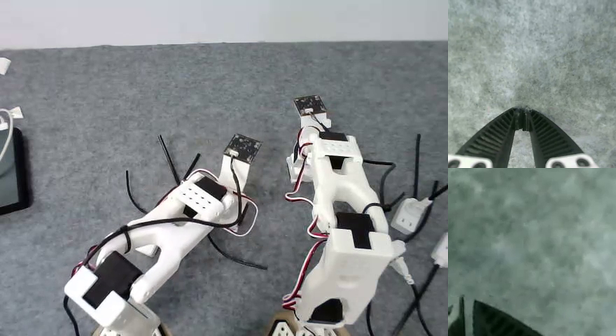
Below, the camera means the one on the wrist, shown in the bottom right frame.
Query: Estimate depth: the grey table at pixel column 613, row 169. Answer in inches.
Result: 4.5 in
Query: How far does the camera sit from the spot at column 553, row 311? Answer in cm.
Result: 12.5 cm
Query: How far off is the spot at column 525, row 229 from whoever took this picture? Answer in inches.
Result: 4.5 in
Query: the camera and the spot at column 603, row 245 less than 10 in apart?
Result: Yes
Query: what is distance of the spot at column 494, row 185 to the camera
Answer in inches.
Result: 4.4 in
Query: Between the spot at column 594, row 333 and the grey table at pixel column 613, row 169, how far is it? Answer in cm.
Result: 5.4 cm
